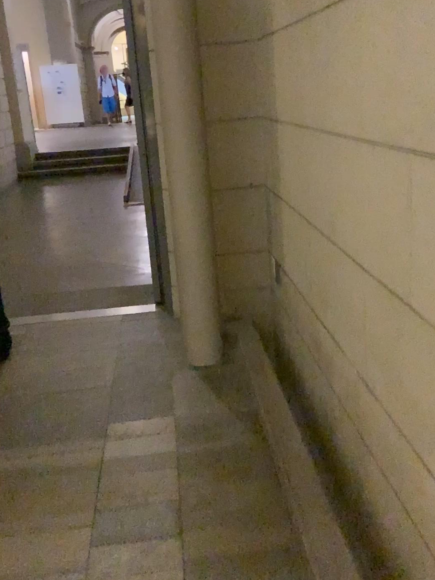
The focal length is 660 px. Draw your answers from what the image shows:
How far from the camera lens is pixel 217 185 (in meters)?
3.85

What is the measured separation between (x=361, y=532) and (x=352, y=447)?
289 mm

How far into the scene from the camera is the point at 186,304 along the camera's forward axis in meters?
3.38

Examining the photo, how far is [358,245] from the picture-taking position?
210 cm

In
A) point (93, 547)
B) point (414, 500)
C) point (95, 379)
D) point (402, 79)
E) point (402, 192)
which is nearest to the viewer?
point (402, 79)

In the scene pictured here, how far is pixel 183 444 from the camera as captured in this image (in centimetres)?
278

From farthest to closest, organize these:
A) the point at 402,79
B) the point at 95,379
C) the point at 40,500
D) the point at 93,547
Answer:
the point at 95,379, the point at 40,500, the point at 93,547, the point at 402,79

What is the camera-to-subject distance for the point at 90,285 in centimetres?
483

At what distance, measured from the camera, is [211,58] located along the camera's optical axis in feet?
12.1

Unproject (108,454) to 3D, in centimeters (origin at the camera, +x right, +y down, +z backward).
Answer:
(-44, 67, -274)

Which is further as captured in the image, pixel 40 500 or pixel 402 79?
pixel 40 500

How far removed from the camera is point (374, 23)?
5.56 feet

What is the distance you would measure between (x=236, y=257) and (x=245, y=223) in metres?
0.23

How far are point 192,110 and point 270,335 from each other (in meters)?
1.49

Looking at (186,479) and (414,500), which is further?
(186,479)

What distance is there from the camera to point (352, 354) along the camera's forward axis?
231cm

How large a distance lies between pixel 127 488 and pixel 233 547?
1.74ft

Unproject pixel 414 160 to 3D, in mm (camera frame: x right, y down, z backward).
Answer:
(466, -305, -1546)

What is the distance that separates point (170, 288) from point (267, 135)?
0.96m

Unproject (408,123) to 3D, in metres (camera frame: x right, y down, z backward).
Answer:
(0.46, -0.40, -1.56)

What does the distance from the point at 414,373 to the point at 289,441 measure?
1.03 m

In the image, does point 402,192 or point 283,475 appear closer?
point 402,192

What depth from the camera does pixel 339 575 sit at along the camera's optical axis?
1.89m
